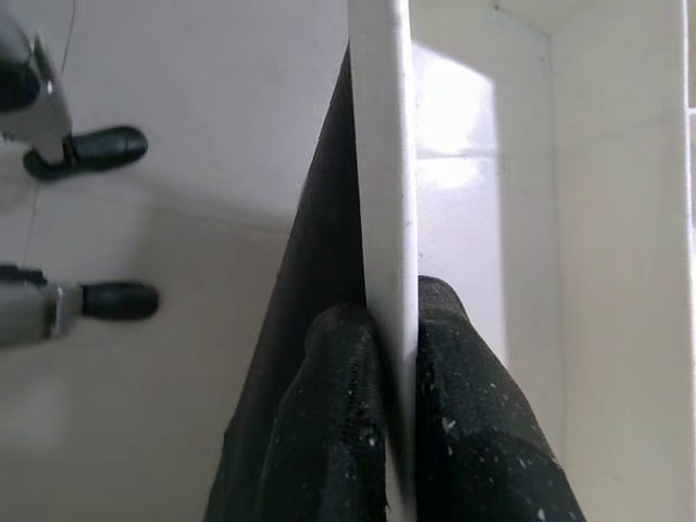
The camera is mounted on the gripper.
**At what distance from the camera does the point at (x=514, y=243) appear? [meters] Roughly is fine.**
Its depth is about 0.18m.

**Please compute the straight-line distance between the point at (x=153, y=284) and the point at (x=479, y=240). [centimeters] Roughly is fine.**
Somewhere around 63cm.

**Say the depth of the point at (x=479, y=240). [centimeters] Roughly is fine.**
The depth is 17cm.

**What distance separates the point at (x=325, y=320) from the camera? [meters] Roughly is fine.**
The point at (x=325, y=320) sits about 0.08m away.

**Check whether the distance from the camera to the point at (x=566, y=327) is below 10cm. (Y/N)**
N

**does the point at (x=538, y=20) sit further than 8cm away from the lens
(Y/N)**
Y

